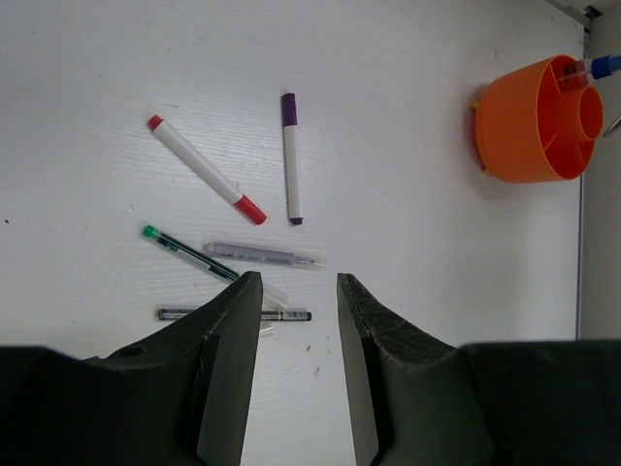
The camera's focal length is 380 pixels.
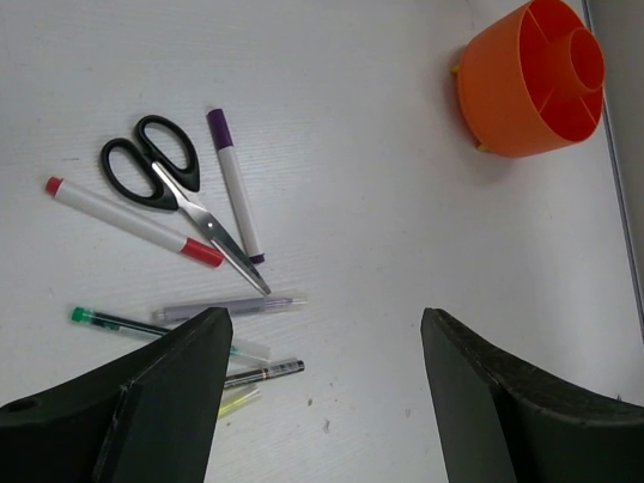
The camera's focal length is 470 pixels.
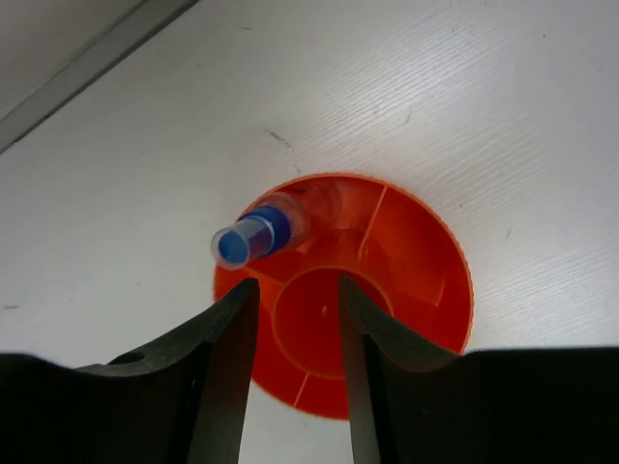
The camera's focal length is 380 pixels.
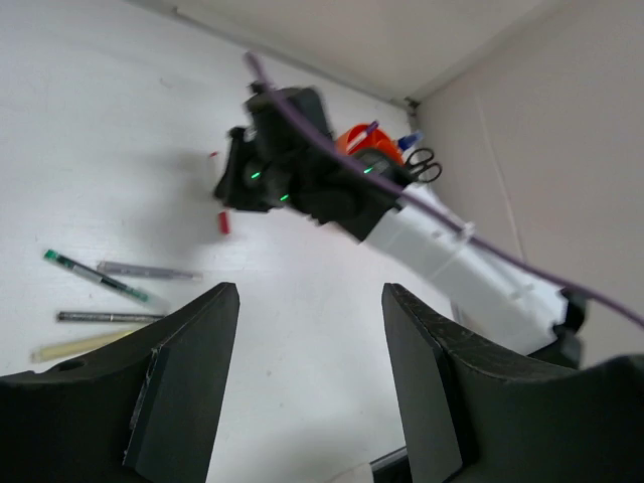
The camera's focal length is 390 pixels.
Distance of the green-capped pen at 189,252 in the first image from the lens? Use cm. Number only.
30.8
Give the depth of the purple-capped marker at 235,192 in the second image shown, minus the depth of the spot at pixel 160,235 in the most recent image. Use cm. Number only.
-12.4
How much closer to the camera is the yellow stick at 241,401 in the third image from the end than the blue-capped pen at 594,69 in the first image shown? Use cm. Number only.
7.8
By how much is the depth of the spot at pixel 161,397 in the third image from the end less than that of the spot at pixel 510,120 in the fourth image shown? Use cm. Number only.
74.3
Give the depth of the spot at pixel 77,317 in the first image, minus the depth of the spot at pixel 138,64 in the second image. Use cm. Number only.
-7.5
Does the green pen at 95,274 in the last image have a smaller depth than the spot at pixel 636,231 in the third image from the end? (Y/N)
Y
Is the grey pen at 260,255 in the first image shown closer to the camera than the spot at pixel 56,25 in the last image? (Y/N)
Y
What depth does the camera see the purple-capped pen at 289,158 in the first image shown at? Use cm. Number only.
35.6
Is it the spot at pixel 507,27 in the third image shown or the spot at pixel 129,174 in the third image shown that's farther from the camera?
spot at pixel 129,174 in the third image shown
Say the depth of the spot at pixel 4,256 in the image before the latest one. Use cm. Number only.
36.2
